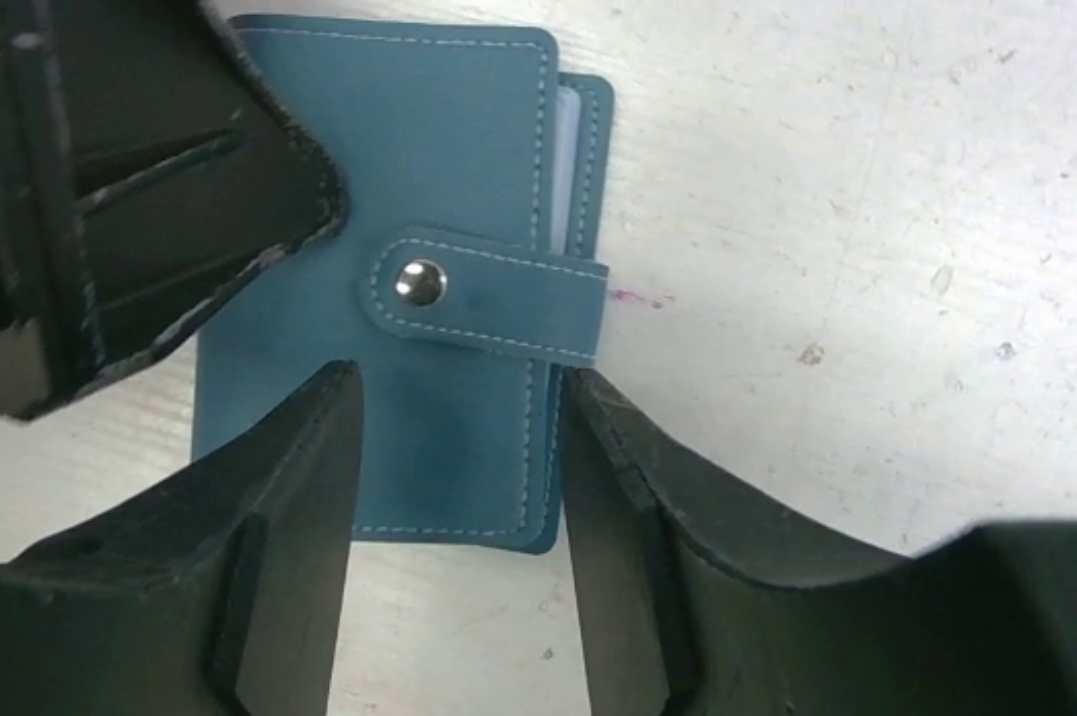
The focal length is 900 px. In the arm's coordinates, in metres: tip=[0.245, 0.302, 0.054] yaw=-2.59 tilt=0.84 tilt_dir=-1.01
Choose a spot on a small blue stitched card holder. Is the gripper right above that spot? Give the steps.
Small blue stitched card holder: pixel (449, 293)
Going straight down, the gripper lands at: (463, 367)
Error right in the picture ≈ -0.002 m
Error up in the picture ≈ 0.015 m
Picture right, in the arm's axes = (cos(yaw), sin(yaw)) = (cos(-2.59), sin(-2.59)) = (-0.852, -0.524)
Picture up, in the arm's axes = (-sin(yaw), cos(yaw)) = (0.524, -0.852)
Move = error right × picture right + error up × picture up = -0.002 × (-0.852, -0.524) + 0.015 × (0.524, -0.852) = (0.010, -0.012) m
New position = tip + move = (0.245, 0.302) + (0.010, -0.012) = (0.255, 0.290) m
Length of the move = √(0.010² + (-0.012)²) = 0.016 m
Lined up (within 0.02 m)? 0.016 < 0.02, so yes
